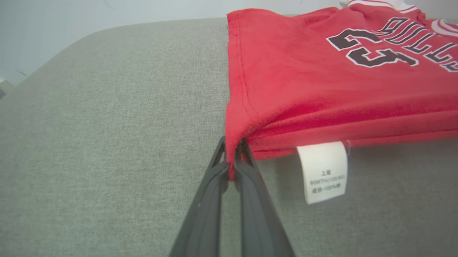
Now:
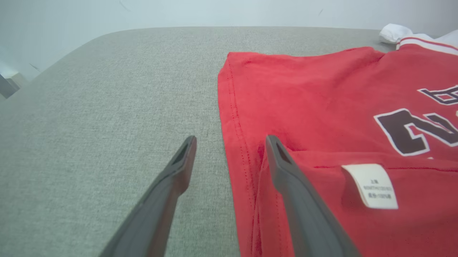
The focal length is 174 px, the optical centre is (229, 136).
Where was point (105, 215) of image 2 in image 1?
[114, 180]
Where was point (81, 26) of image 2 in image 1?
[67, 28]
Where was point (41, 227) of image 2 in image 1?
[53, 197]
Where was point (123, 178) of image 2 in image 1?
[128, 148]
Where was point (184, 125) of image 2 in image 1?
[179, 101]
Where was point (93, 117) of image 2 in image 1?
[92, 101]
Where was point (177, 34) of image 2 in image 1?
[165, 27]
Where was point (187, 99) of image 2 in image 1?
[180, 80]
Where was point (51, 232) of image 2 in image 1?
[64, 200]
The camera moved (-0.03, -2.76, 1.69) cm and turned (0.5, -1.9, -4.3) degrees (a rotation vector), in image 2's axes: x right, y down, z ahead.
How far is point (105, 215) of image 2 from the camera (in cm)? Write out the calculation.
Same point in image 1: (114, 180)
Lens distortion: small
Without the rotation = (114, 180) rotated by (-0.5, 1.9, 4.3) degrees = (119, 172)
Shift in y = 172 - 215 = -43 px
Pixels from centre = 172 - 136 = 36 px
Depth = (focal length · move down - pixels from centre · move ahead) / shift = (174 · (-2.76) - 36 · 1.69) / (-43) = (-480.24 - 60.84) / (-43) = -541.08 / (-43) = 12.6 cm
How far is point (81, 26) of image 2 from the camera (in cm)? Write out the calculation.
Same point in image 1: (67, 28)
Lens distortion: too large to triangulate
Depth ≈ 51.5 cm
